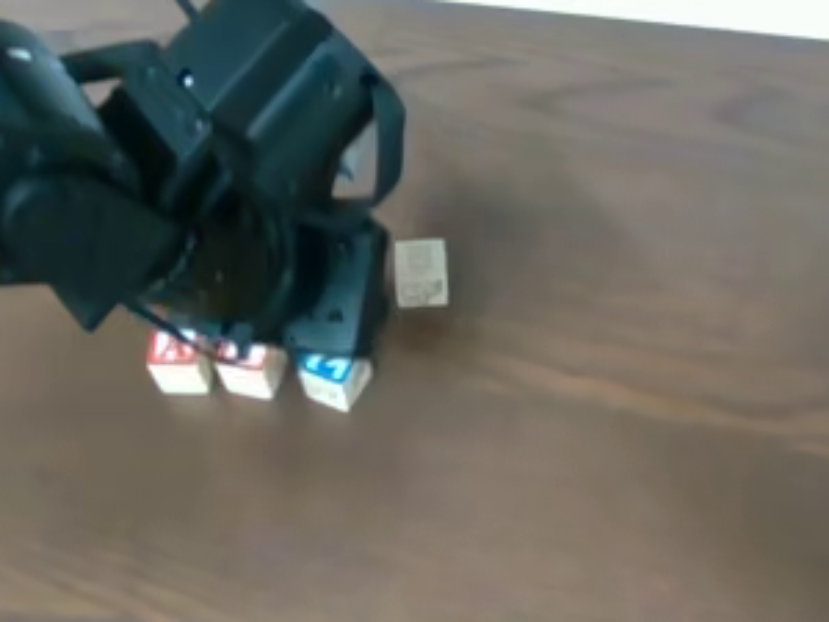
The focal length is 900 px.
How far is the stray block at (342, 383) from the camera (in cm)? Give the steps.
True size ≈ 3.8 cm
Opposite edges: (300, 379), (366, 386)
Size in the image = √((366 - 300)² + (386 - 379)²) = 66 px
Distance from the camera = focal length × true size / size in the image = 900 × 3.8 / 66 = 51.8 cm
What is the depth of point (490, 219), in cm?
58.6
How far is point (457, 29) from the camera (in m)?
0.69
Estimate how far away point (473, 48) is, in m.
0.68
